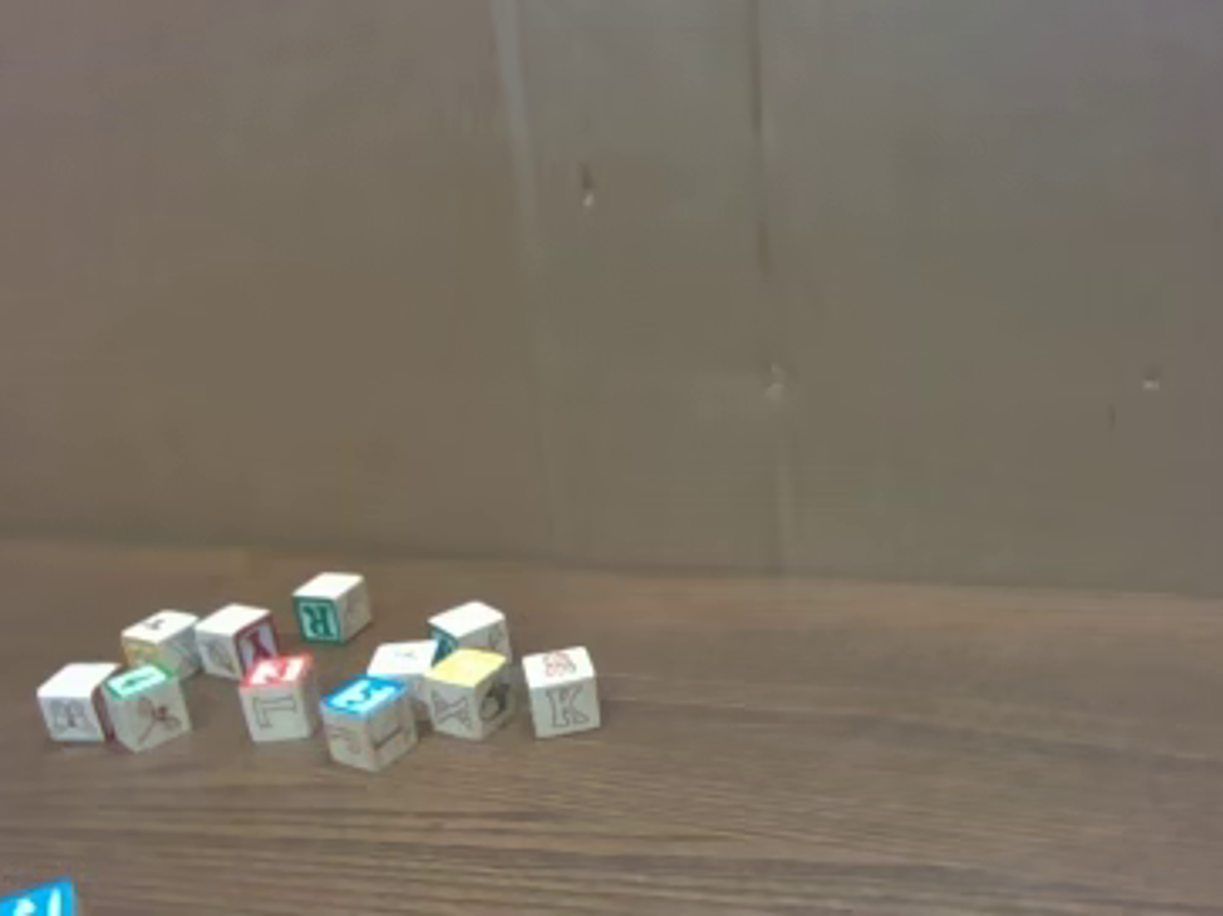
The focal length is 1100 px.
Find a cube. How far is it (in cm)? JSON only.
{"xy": [557, 671], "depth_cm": 50.4}
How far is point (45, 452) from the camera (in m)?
0.866
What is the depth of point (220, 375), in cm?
76.2
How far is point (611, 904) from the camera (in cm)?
39.7
